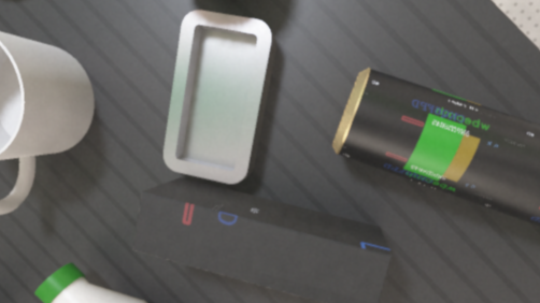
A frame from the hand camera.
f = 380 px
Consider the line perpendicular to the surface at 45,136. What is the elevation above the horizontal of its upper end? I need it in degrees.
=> 1
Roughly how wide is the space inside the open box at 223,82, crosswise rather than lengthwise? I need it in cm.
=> 4.2
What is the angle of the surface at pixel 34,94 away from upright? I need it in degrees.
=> 1
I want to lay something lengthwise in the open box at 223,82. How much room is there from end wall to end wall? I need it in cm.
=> 8.7
